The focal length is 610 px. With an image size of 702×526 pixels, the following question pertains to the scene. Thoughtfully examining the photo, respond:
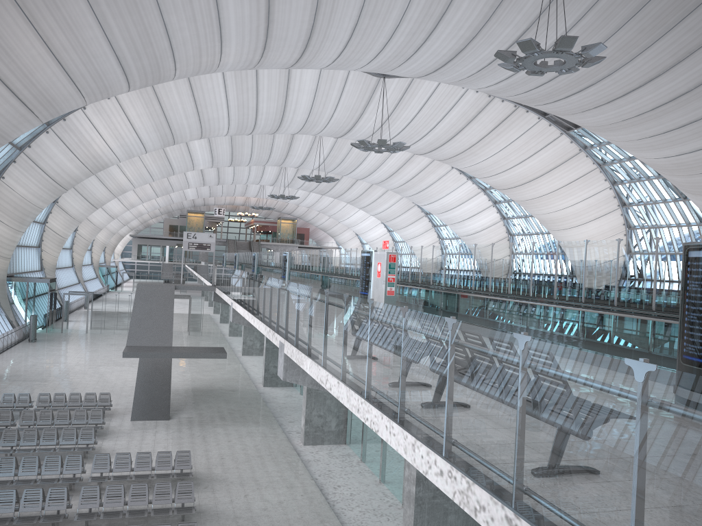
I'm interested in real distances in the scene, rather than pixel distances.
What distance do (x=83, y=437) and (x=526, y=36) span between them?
2477 centimetres

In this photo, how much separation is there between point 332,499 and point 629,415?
15.2 m

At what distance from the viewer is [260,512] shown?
50.5ft

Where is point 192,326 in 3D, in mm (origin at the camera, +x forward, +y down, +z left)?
(48947, 5105, 12777)

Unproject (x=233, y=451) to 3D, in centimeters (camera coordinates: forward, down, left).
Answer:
(2012, 625, 389)

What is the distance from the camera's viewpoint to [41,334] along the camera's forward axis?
147 ft

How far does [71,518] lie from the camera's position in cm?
1448

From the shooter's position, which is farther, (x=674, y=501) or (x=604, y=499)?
(x=604, y=499)

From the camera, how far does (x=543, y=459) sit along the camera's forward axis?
133 inches

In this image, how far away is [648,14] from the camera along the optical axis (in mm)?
26809

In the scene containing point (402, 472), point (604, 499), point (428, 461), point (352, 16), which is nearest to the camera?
point (604, 499)

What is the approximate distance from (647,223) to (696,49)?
22734mm

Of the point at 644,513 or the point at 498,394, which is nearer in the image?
the point at 644,513

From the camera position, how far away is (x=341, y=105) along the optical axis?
4392 centimetres

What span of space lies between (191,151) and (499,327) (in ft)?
168

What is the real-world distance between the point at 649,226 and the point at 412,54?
2902 cm

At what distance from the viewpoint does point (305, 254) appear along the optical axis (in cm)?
3954

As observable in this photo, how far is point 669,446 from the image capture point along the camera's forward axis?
2.54 metres

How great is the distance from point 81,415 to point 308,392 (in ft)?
26.0

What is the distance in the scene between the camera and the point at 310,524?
584 inches

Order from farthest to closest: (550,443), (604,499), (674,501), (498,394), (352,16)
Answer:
(352,16)
(498,394)
(550,443)
(604,499)
(674,501)

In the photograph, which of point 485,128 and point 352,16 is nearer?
point 352,16

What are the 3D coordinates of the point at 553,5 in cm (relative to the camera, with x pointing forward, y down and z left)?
(2641, -1121, -880)
